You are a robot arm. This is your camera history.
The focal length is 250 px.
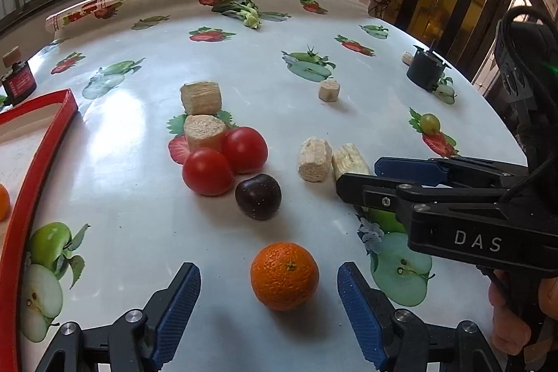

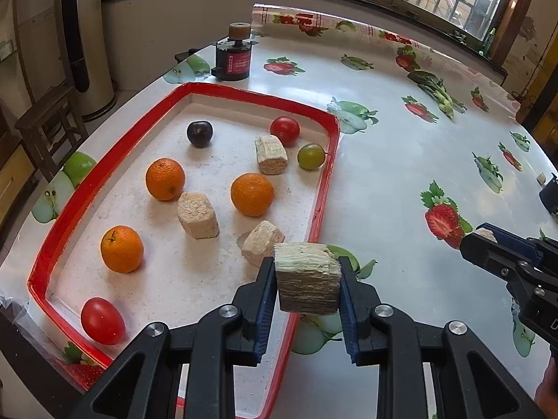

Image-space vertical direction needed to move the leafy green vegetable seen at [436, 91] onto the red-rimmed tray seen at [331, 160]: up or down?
Down.
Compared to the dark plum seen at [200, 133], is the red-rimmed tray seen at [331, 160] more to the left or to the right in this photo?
Right.
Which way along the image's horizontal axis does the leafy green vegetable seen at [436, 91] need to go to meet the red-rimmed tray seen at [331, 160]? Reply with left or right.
Left.
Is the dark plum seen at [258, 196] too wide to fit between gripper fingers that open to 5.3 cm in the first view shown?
No.
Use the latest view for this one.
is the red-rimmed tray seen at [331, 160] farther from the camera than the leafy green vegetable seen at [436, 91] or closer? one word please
Closer.
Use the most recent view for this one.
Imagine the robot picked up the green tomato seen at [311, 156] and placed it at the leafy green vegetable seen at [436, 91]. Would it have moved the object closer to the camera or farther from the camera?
Farther.
